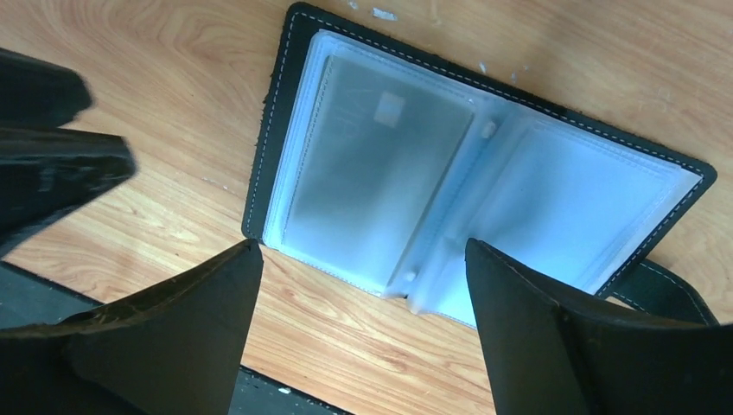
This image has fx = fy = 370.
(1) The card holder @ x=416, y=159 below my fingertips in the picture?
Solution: No.
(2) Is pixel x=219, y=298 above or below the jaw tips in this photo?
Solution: Below.
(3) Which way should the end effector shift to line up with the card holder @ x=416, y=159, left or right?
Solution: Right.
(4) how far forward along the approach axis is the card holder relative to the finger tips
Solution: Approx. 2.0 centimeters.
